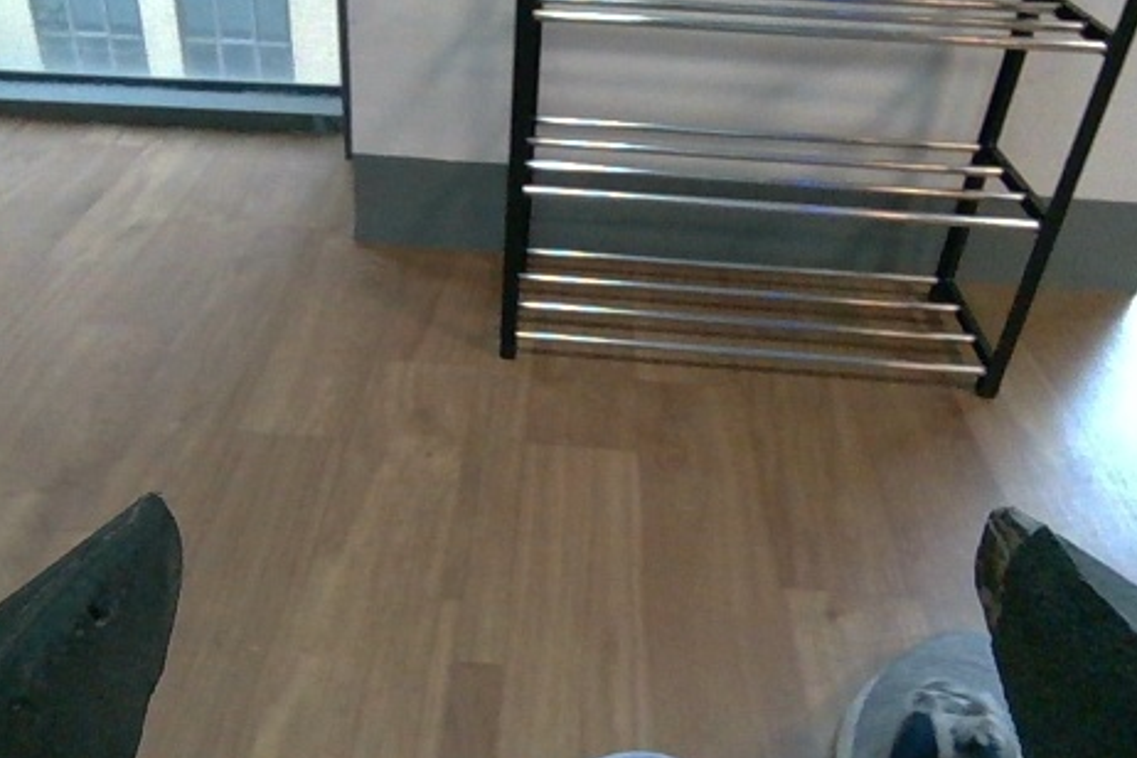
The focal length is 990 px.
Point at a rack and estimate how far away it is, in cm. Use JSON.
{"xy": [648, 303], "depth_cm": 105.5}
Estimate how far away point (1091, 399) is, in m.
0.944
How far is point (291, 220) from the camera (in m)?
1.250
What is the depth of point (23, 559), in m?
0.753
